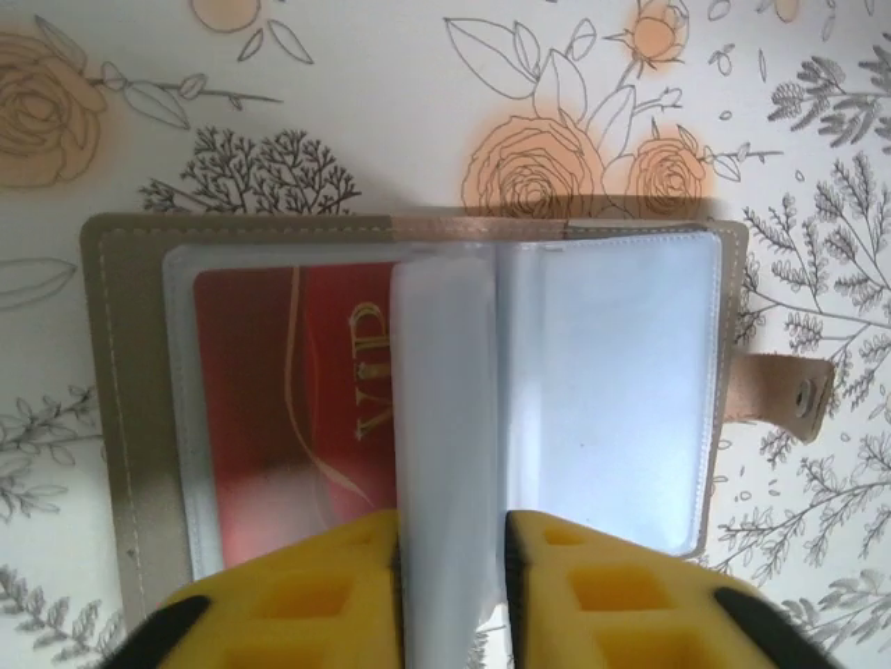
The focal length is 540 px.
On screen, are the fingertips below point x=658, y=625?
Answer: No.
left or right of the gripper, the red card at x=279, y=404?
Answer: Left.
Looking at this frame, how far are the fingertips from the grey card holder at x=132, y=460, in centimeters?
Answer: 6.4 cm.
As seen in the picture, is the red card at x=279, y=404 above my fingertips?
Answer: Yes.
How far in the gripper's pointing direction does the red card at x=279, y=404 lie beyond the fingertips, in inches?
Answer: 0.9 in.
